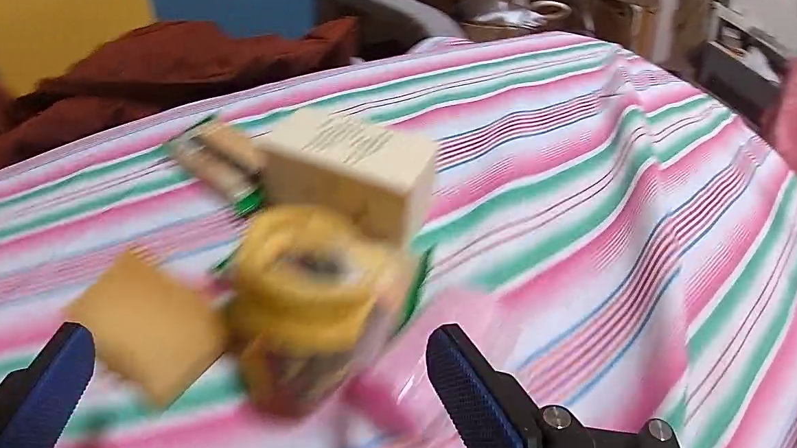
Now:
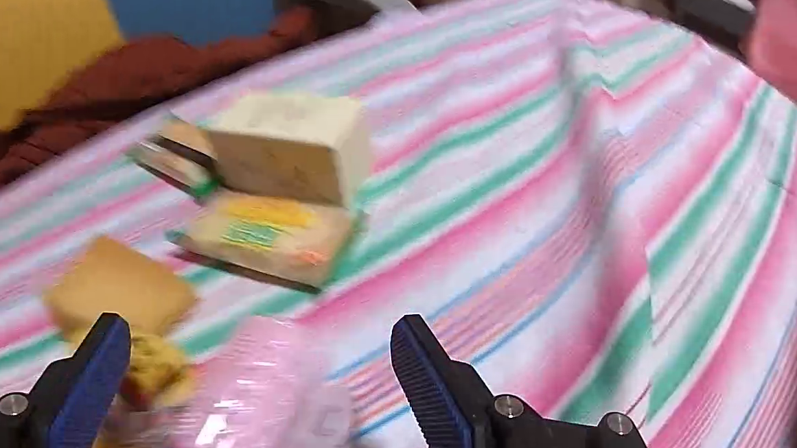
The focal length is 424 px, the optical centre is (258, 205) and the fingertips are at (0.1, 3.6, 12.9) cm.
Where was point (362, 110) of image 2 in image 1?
[432, 153]
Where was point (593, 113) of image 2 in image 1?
[643, 185]
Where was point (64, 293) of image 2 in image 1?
[82, 307]
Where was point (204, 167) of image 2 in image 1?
[249, 181]
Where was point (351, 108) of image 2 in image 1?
[425, 151]
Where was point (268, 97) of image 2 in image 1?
[326, 118]
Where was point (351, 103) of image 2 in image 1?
[422, 144]
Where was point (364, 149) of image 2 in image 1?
[428, 194]
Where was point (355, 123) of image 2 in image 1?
[425, 167]
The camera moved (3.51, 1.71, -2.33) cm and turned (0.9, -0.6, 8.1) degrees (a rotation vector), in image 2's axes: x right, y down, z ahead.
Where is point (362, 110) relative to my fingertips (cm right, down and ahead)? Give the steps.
Match in image 1: (432, 153)
Lens distortion: too large to triangulate
Depth by eye ~ 24.6 cm
Right of the camera ~ 6.2 cm
Down from the camera ~ -5.7 cm
From the fingertips = (right, down, depth) - fingertips = (6.2, -5.7, 24.6) - (0.1, 3.6, 12.9) = (6.1, -9.3, 11.7) cm
Between the fingers? no
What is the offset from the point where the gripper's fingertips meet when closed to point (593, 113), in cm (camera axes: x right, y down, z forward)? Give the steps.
Match in image 1: (643, 185)
Lens distortion: too large to triangulate
Depth by eye ~ 21.1 cm
Right of the camera ~ 22.2 cm
Down from the camera ~ -6.1 cm
From the fingertips = (right, down, depth) - fingertips = (22.2, -6.1, 21.1) - (0.1, 3.6, 12.9) = (22.1, -9.7, 8.2) cm
Between the fingers? no
